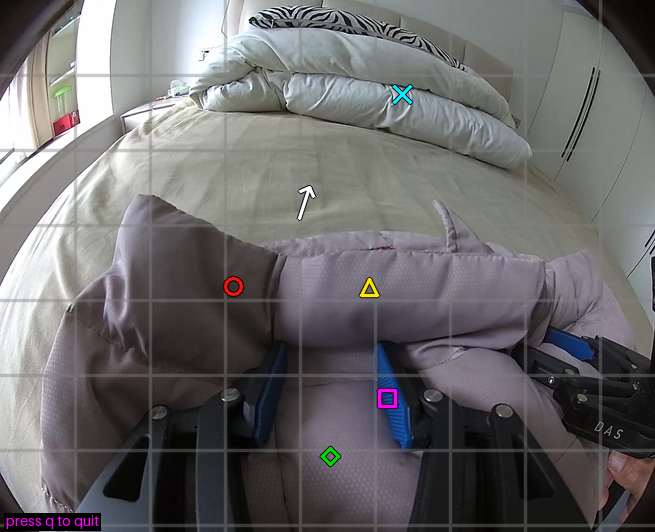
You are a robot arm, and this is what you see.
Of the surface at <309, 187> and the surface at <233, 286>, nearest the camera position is the surface at <233, 286>.
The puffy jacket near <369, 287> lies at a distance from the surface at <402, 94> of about 60.0 cm.
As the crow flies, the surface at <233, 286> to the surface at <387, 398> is 7.7 cm.
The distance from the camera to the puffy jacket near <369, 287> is 9.9 cm.
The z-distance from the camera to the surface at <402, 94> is 45.6 cm.
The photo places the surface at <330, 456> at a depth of 7.2 cm.
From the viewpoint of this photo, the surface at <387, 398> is 8.6 cm away.
